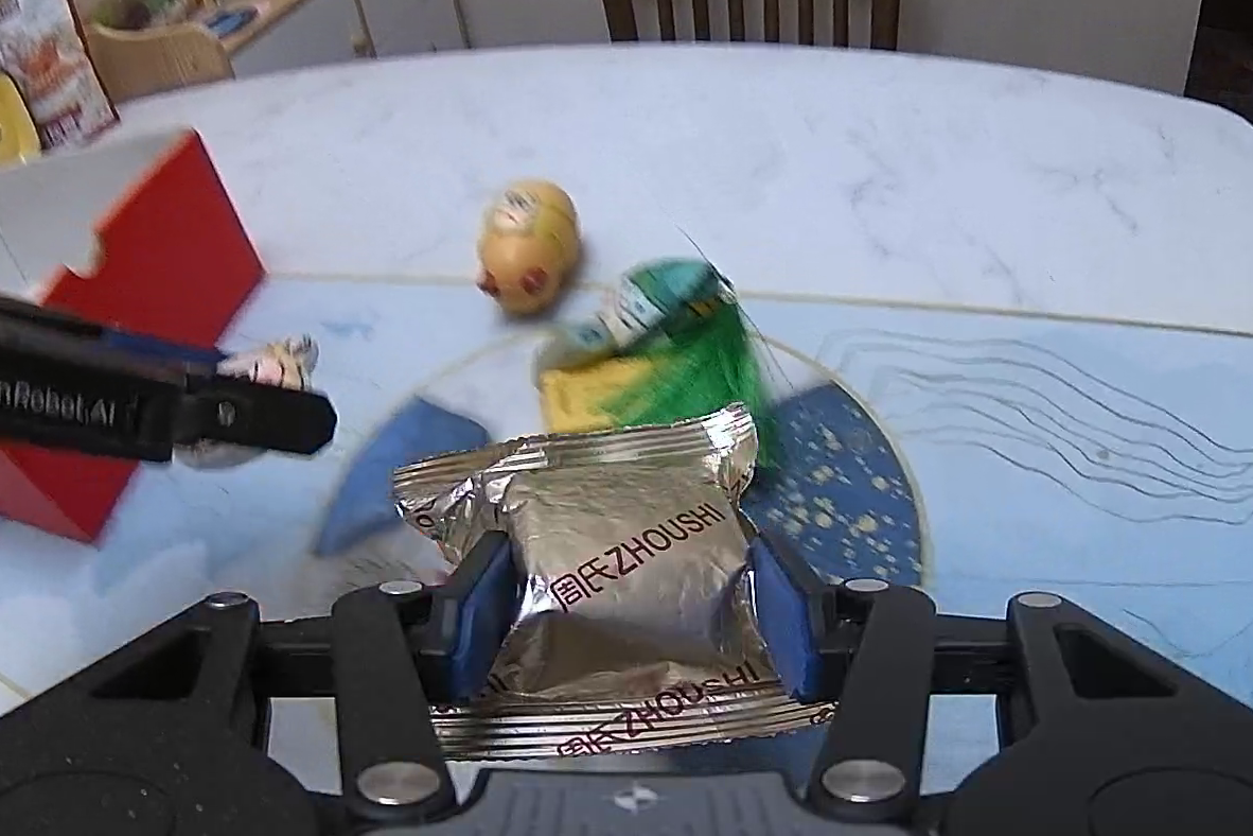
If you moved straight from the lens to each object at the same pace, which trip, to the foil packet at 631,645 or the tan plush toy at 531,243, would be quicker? The foil packet
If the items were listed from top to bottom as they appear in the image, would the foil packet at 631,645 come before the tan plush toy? No
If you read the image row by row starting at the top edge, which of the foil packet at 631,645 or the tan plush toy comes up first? The tan plush toy
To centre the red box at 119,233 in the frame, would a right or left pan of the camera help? Left
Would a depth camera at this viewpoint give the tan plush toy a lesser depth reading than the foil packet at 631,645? No
